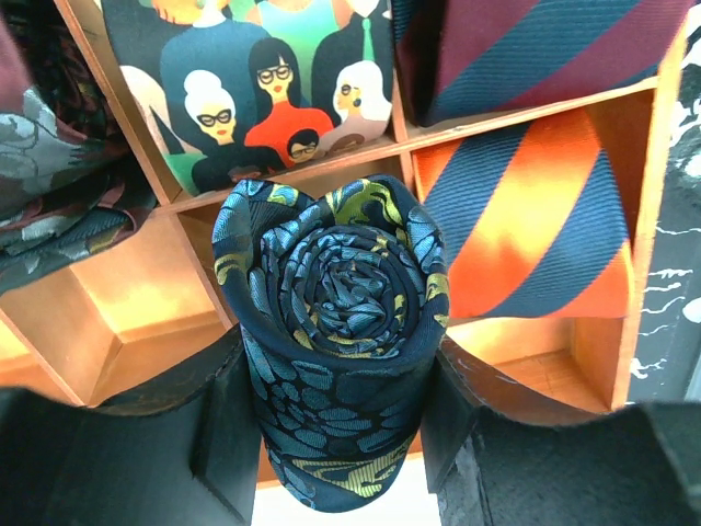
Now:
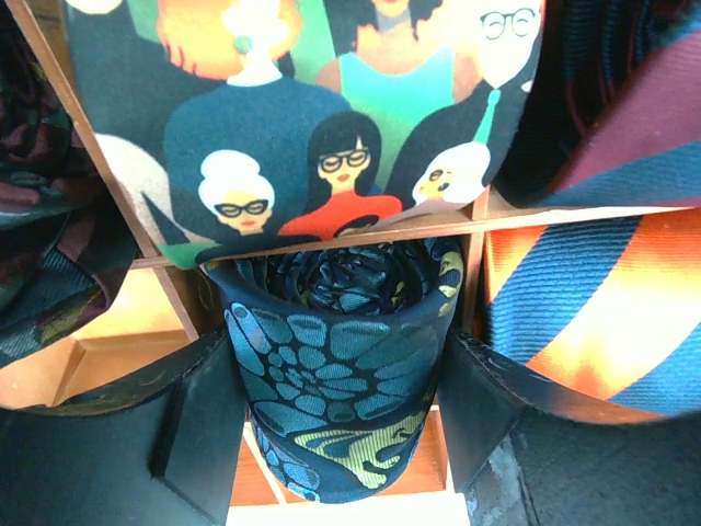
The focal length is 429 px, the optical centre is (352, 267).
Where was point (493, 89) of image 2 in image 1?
[364, 18]
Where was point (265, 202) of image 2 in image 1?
[229, 111]
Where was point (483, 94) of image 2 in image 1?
[358, 22]
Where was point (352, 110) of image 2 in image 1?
[271, 36]
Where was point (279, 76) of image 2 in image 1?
[224, 19]
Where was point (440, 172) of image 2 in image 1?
[349, 87]
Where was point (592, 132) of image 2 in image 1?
[440, 40]
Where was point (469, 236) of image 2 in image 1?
[398, 156]
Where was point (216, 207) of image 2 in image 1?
[198, 118]
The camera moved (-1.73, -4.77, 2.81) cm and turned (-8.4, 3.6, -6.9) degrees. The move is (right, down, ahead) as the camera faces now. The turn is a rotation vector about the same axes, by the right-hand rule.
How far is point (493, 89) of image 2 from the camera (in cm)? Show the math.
In image 1: (364, 18)
Lens distortion: small
Corrected for the turn = (364, 18) rotated by (8.4, -3.6, 6.9) degrees = (374, -72)
Disparity in y = -72 - 89 = -161 px
Pixels from centre = -72 - 267 = -339 px
Depth = (focal length × move down - pixels from centre × move ahead) / disparity = (429 × (-4.77) - (-339) × 2.81) / (-161) = (-2046.33 - (-952.59)) / (-161) = -1093.74 / (-161) = 6.8 cm
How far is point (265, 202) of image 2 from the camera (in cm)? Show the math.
In image 1: (229, 111)
Lens distortion: small
Corrected for the turn = (229, 111) rotated by (8.4, -3.6, 6.9) degrees = (215, 14)
Disparity in y = 14 - 202 = -188 px
Pixels from centre = 14 - 267 = -253 px
Depth = (focal length × move down - pixels from centre × move ahead) / disparity = (429 × (-4.77) - (-253) × 2.81) / (-188) = (-2046.33 - (-710.93)) / (-188) = -1335.4 / (-188) = 7.1 cm
